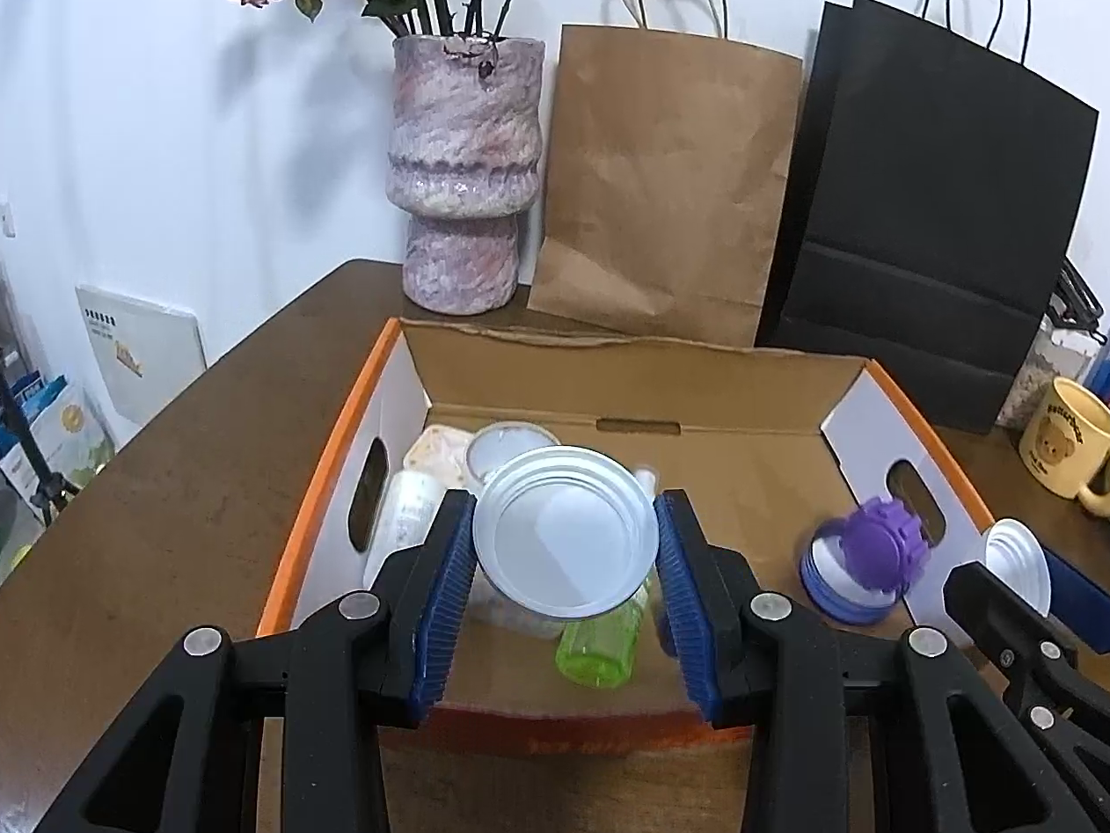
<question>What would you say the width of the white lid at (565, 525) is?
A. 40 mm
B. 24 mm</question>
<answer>A</answer>
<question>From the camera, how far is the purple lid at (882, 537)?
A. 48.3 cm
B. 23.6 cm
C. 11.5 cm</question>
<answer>B</answer>
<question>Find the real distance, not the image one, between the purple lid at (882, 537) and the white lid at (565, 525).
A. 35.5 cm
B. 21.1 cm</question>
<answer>B</answer>
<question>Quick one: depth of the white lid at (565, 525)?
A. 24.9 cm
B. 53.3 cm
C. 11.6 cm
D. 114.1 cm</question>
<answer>C</answer>
